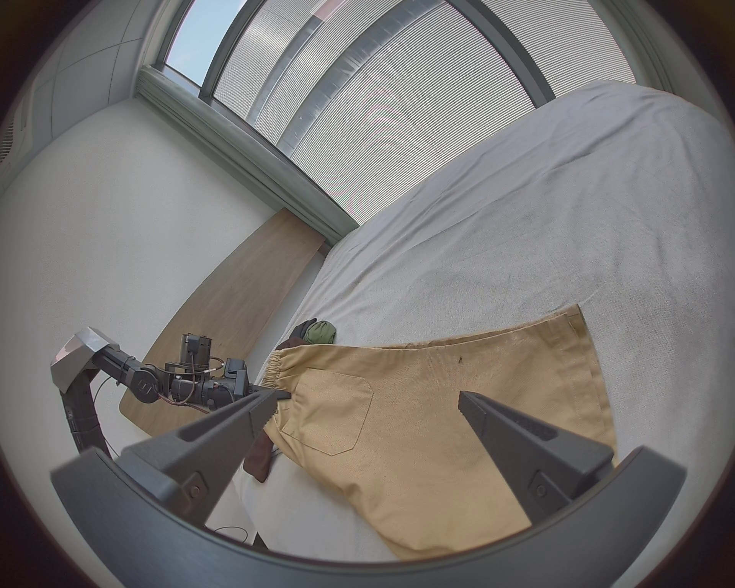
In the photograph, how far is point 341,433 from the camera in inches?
9.89

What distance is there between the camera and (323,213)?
1261 millimetres

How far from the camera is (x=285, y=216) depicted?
1280mm

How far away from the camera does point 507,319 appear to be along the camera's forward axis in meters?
0.218

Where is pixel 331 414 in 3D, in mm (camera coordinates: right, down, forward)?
(-55, 185, 277)

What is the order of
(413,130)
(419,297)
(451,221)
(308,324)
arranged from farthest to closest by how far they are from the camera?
(413,130) → (308,324) → (451,221) → (419,297)

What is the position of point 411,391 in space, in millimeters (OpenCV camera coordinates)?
(60, 131, 248)

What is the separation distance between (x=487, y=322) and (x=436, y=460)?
17.9 cm

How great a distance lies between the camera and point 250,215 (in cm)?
116.5

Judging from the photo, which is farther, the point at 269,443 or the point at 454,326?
the point at 269,443

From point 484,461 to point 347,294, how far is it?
1.870 ft

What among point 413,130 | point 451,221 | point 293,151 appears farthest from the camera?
point 293,151

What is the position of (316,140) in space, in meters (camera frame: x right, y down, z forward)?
(-0.313, -0.958, 1.032)

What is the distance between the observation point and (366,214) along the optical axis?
1.331m

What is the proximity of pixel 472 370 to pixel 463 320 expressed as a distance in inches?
3.48

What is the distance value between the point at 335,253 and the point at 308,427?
1071 mm

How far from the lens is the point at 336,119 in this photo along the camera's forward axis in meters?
0.915

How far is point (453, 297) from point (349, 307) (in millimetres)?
336

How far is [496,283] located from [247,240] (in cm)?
122.8

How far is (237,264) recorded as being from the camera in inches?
37.71

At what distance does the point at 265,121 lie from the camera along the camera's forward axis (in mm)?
975

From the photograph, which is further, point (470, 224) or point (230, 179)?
point (230, 179)

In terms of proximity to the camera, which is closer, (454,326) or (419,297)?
(454,326)
